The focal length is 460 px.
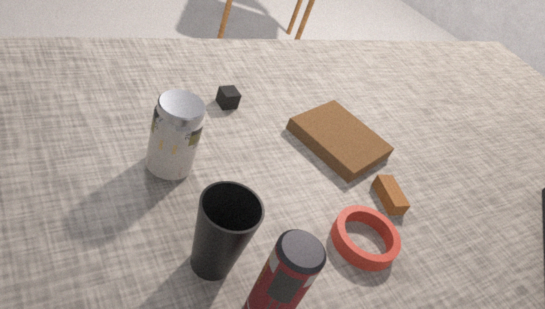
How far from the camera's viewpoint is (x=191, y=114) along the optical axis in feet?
1.908

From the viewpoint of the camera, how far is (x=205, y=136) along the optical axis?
738 millimetres

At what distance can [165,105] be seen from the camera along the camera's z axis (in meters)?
0.579

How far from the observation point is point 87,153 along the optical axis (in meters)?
0.637

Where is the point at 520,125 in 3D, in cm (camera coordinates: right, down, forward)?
(59.8, -6.9, 111.0)

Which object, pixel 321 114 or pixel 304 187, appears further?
pixel 321 114

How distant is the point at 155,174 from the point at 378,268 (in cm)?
33.5

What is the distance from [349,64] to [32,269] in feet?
2.597

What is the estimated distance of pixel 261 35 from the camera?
8.657 feet

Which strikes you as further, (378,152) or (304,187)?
(378,152)

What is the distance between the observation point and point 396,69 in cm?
112.7

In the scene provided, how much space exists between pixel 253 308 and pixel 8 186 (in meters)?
0.334

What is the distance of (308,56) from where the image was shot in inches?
40.76

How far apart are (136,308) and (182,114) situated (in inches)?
9.15

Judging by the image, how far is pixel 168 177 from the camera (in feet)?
2.090

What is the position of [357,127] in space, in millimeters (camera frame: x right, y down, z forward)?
(156, -49, 843)

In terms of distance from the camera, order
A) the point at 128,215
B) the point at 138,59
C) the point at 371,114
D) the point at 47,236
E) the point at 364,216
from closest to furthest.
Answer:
the point at 47,236 < the point at 128,215 < the point at 364,216 < the point at 138,59 < the point at 371,114
